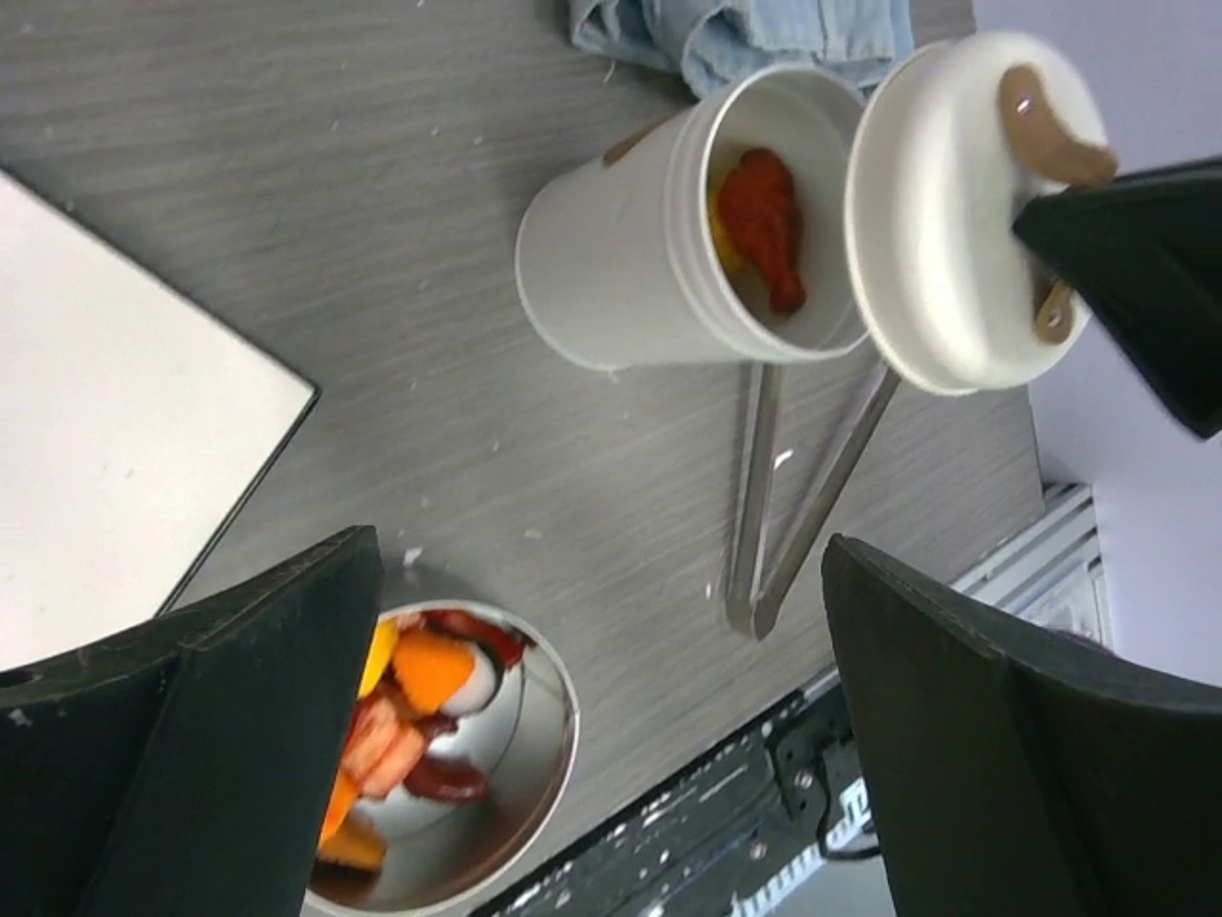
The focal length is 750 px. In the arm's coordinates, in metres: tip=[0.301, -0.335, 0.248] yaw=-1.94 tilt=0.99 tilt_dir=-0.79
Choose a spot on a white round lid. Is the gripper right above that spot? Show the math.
White round lid: at (948, 285)
Going straight down, the gripper lands at: (343, 489)
Error right in the picture ≈ 0.114 m
Error up in the picture ≈ 0.066 m
Picture right, in the arm's axes = (cos(yaw), sin(yaw)) = (cos(-1.94), sin(-1.94)) = (-0.361, -0.933)
Picture up, in the arm's axes = (-sin(yaw), cos(yaw)) = (0.933, -0.361)
Move = error right × picture right + error up × picture up = 0.114 × (-0.361, -0.933) + 0.066 × (0.933, -0.361) = (0.020, -0.130) m
Target = tip + move = (0.301, -0.335) + (0.020, -0.130) = (0.321, -0.465) m
Length of the move = √(0.020² + (-0.130)²) = 0.132 m
Lined up (within 0.02 m)? 0.132 ≥ 0.02, so no
